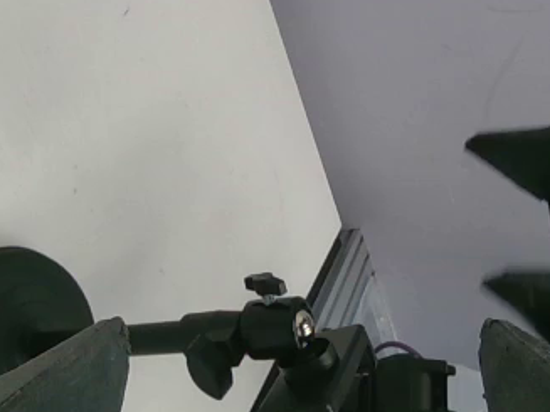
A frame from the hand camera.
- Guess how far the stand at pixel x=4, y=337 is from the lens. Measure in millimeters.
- The stand at pixel x=4, y=337 sits about 342 millimeters away.
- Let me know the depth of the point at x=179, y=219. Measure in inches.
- About 21.2 inches from the camera.
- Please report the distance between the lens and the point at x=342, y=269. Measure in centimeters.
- Looks like 84.7 centimeters.
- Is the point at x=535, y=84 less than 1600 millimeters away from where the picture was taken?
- yes
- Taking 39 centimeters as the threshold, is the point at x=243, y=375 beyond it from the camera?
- yes
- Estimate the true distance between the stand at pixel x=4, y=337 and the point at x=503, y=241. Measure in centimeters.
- About 69.2 centimeters, straight-line.
